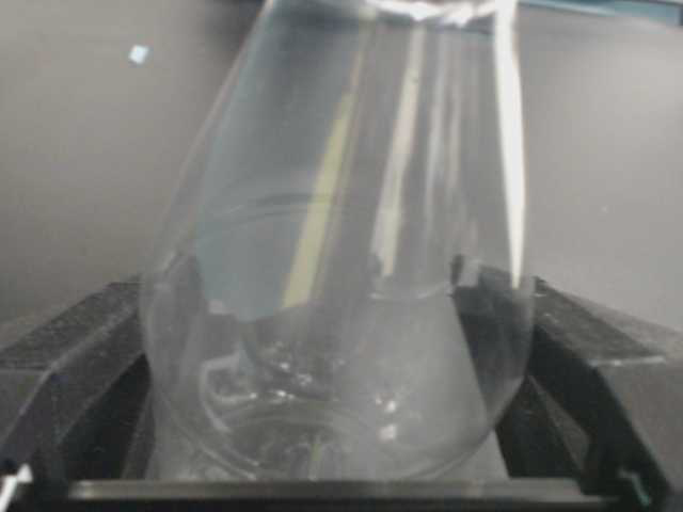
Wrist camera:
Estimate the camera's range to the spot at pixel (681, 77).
Around 24cm
